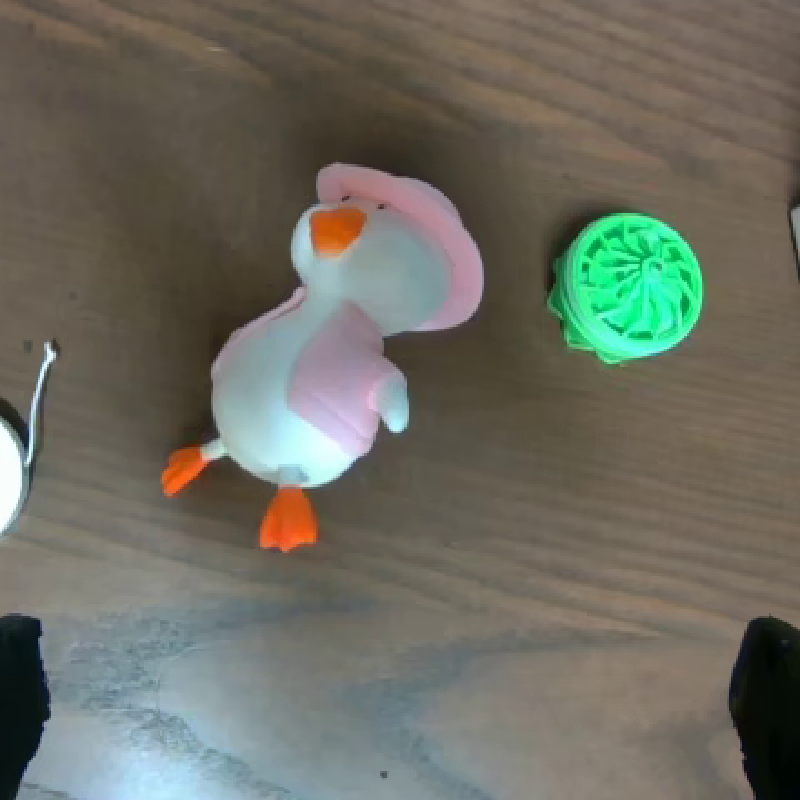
[request] If something is placed just right of the green disc in the picture, is it on the side of the green disc that faces the pink hat?
[reply] No
[request] From the camera's view, does putting your hand on the left side of the green disc and pushing move the green disc toward the duck toy?
[reply] No
[request] Trimming the image upward from its lower edge, which of the pink hat or the duck toy is the first to be trimmed off?
[reply] The duck toy
[request] Zoomed in at the bottom of this image and scrolling up, which of the duck toy or the pink hat comes into view first?
[reply] The duck toy
